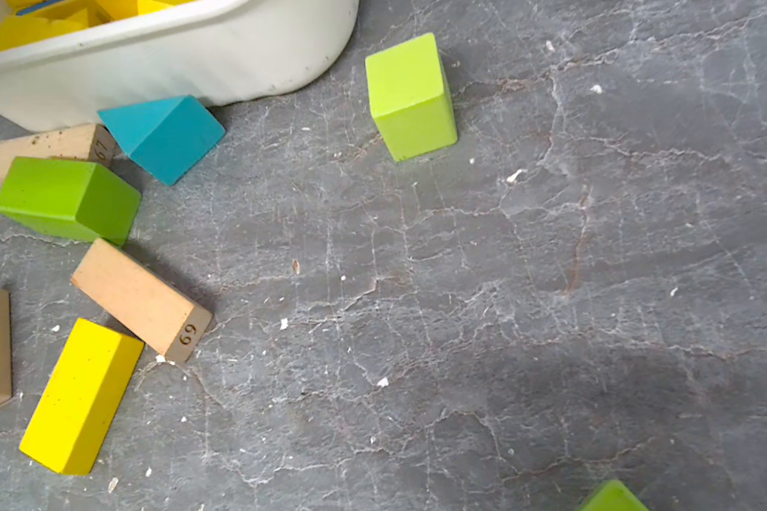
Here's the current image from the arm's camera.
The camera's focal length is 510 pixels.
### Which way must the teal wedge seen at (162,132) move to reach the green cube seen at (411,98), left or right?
right

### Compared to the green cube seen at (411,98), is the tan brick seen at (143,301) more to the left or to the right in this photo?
left

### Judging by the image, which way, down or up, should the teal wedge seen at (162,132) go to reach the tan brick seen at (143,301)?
down

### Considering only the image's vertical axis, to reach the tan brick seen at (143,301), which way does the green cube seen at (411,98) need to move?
down

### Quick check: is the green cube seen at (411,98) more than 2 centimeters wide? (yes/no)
yes

